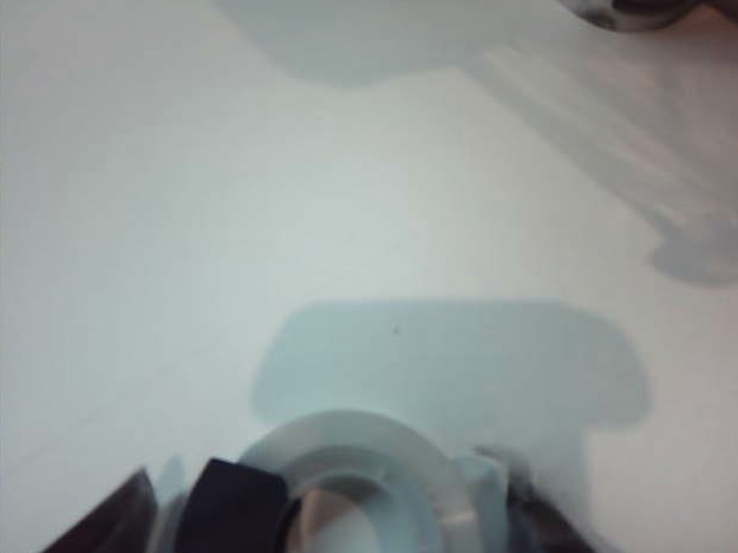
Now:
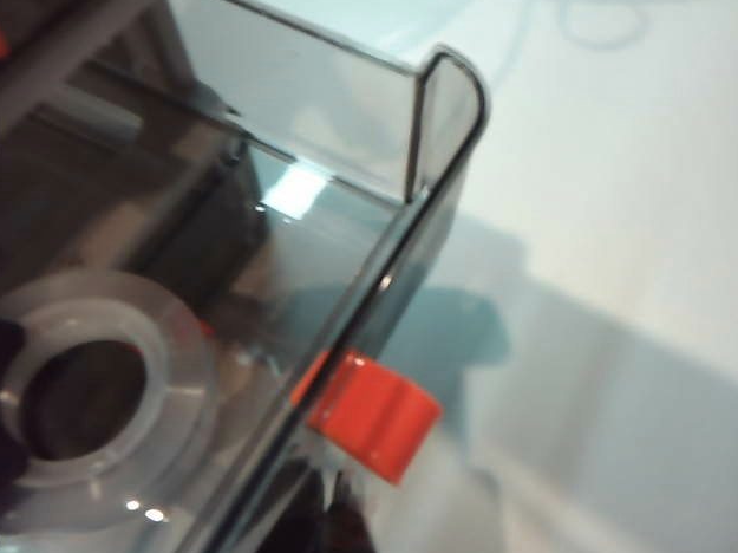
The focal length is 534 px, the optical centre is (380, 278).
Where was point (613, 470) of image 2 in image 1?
out of view
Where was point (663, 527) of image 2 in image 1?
out of view
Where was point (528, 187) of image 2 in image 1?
out of view
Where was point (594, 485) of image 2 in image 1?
out of view
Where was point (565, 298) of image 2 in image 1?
out of view
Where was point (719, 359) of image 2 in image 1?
out of view
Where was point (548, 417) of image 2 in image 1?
out of view
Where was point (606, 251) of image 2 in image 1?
out of view
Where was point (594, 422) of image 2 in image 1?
out of view
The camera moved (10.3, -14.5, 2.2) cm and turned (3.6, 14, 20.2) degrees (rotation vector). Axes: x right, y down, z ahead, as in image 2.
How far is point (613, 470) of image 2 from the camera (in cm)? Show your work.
In image 1: out of view, so can't triangulate
Estimated depth ≈ 16.3 cm
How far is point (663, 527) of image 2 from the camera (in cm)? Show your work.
In image 1: out of view, so can't triangulate
Estimated depth ≈ 15.6 cm
